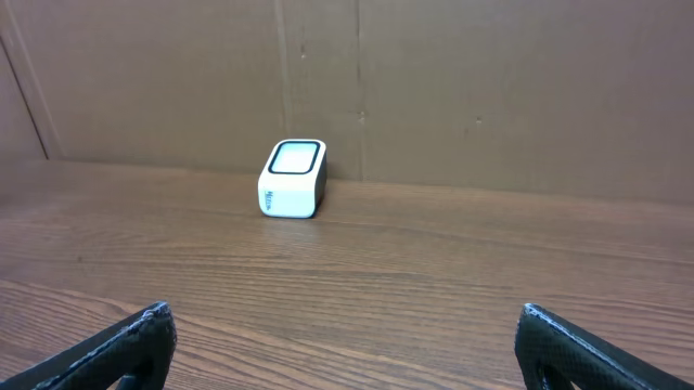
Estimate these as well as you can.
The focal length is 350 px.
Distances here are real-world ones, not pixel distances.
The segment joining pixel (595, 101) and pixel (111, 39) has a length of 89.1 centimeters.
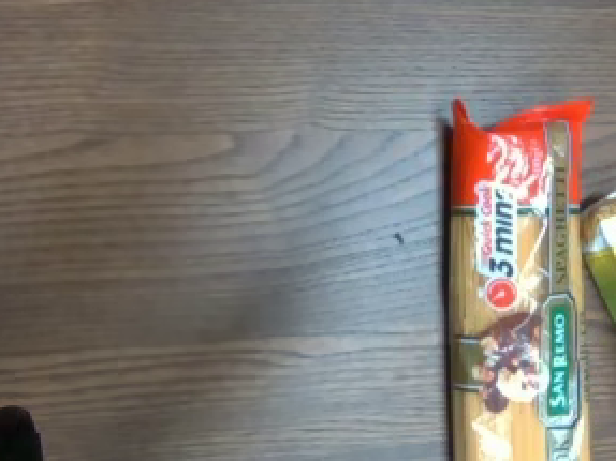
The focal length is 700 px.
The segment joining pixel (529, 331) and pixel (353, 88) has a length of 18.2 centimeters.
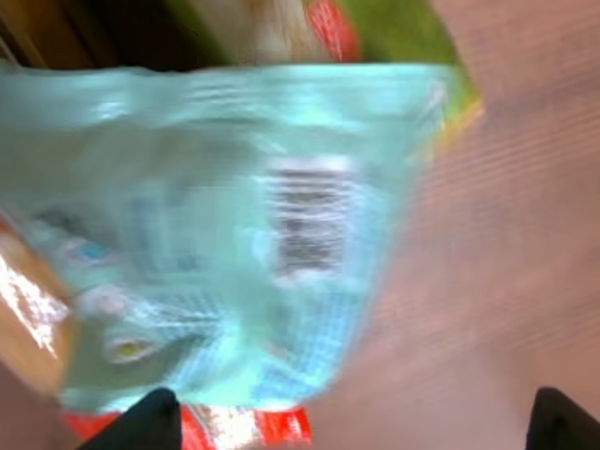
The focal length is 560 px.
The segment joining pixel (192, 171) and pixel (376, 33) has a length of 5.4 centimeters.
